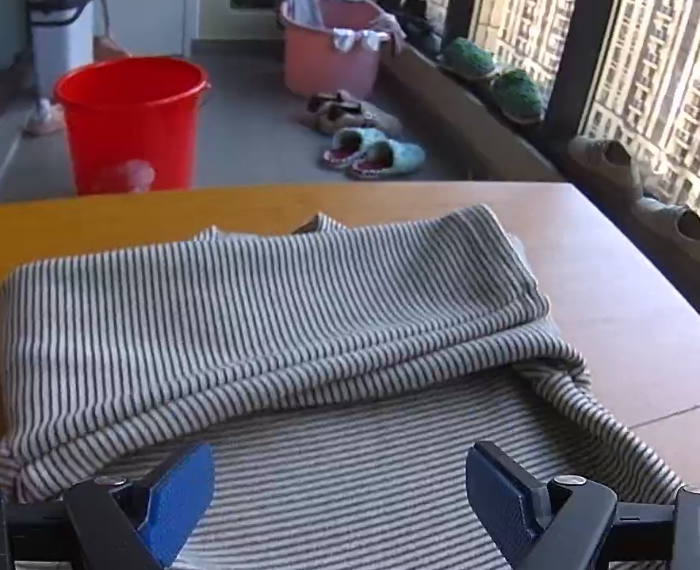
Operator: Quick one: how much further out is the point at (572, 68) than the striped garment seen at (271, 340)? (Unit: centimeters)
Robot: 104.6 cm.
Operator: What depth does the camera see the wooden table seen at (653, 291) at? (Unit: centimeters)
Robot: 40.4 cm.
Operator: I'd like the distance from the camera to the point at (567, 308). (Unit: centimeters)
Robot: 37.1 cm.
